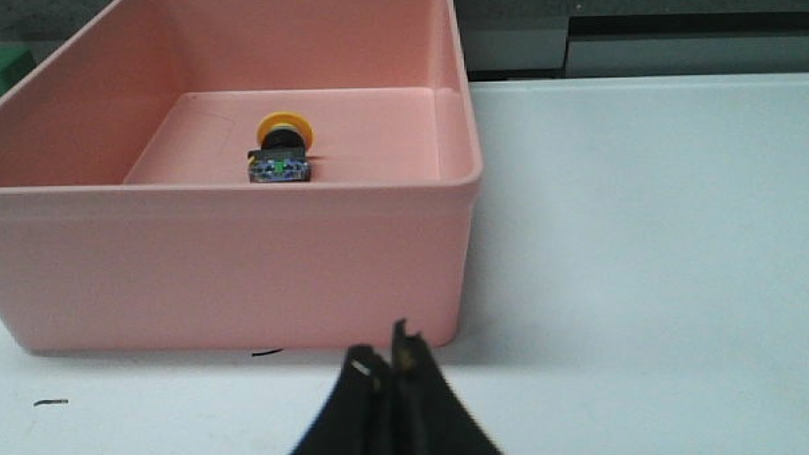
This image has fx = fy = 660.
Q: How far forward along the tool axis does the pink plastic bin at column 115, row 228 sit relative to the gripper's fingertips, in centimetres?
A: about 15.6cm
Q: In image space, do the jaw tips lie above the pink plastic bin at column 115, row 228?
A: no
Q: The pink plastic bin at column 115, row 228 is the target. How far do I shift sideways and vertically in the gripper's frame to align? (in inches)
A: 4.4in to the left, 1.2in down
